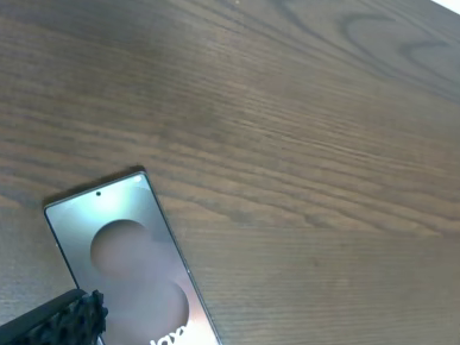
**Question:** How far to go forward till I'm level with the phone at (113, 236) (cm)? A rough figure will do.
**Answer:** 17 centimeters

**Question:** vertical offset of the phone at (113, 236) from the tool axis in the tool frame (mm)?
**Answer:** down: 96 millimeters

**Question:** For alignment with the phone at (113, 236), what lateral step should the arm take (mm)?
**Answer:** left: 129 millimeters

